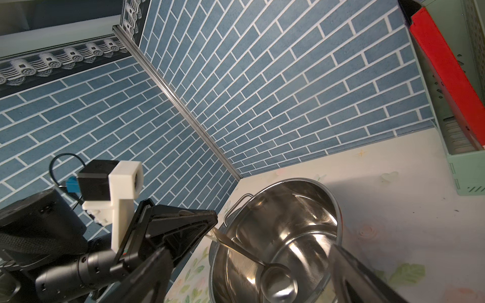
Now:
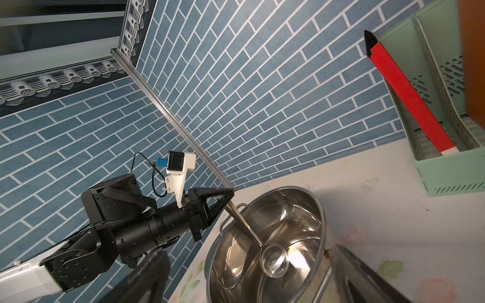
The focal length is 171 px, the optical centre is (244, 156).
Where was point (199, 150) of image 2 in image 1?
[205, 135]
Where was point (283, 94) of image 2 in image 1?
[295, 77]
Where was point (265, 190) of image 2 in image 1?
[271, 180]
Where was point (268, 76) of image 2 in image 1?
[280, 56]
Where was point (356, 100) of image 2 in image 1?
[378, 84]
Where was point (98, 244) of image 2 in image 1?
moved
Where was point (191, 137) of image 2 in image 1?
[196, 122]
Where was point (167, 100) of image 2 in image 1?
[171, 82]
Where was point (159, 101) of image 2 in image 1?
[163, 83]
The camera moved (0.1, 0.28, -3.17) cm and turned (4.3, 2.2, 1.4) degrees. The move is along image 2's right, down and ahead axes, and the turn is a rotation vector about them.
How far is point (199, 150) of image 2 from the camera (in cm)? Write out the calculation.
Match in image 1: (205, 135)
Lens distortion: small
Corrected for the turn = (205, 135) rotated by (-4.3, -2.2, -1.4) degrees = (198, 149)
Parallax in x = 198 - 199 = -1 px, too small to triangulate
Depth by eye ≈ 102.6 cm
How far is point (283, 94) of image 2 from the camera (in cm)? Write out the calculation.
Match in image 1: (295, 77)
Lens distortion: small
Corrected for the turn = (295, 77) rotated by (-4.3, -2.2, -1.4) degrees = (285, 92)
Parallax in x = 285 - 283 = 2 px, too small to triangulate
Depth by eye ≈ 64.1 cm
